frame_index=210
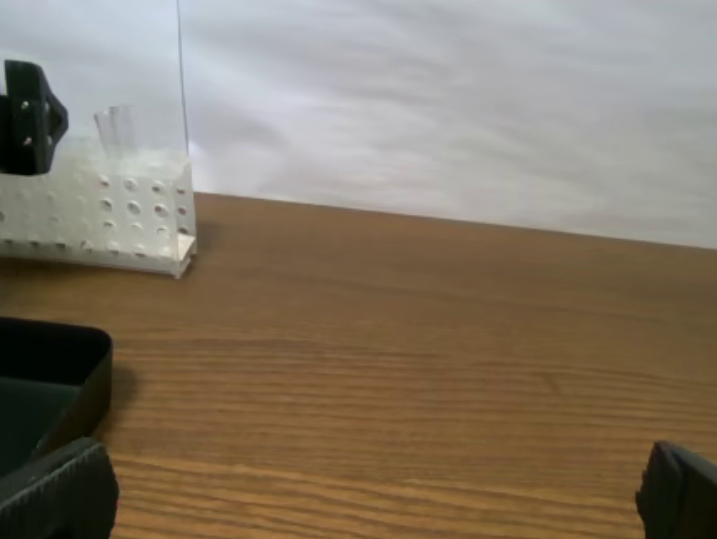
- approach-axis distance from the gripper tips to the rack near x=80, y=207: 344 mm
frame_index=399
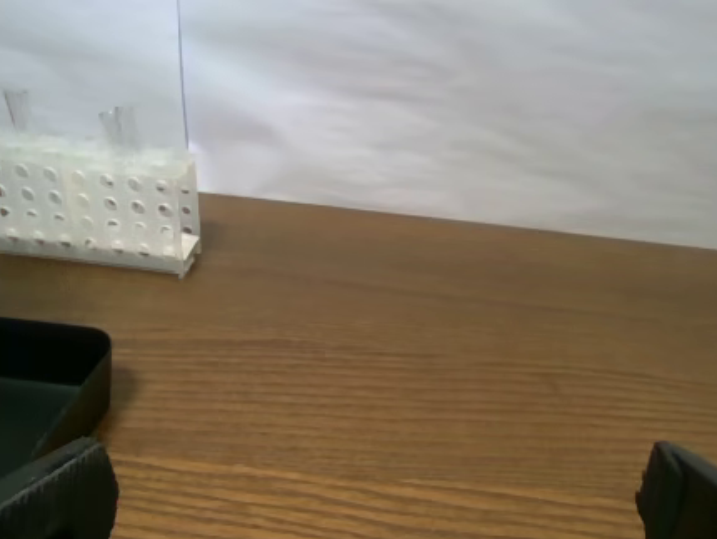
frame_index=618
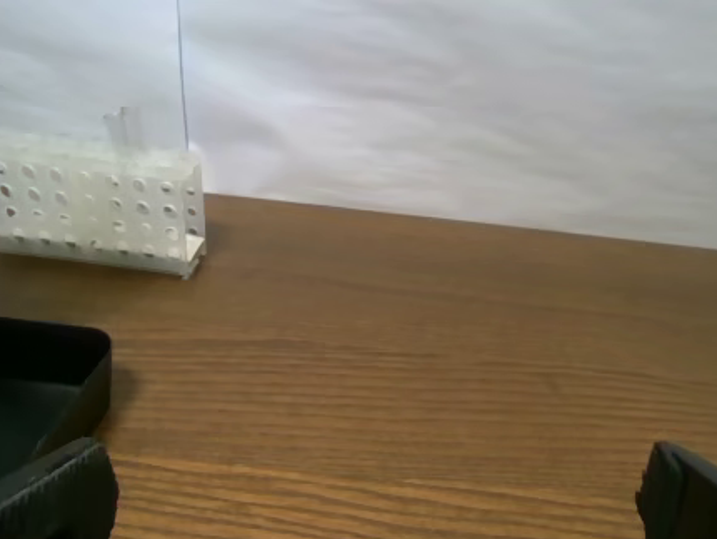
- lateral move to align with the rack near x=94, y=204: 233 mm left
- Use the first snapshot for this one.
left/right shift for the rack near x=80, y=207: 244 mm left
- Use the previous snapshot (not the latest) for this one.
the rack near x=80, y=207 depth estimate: 437 mm
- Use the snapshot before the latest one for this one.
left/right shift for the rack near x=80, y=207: 244 mm left
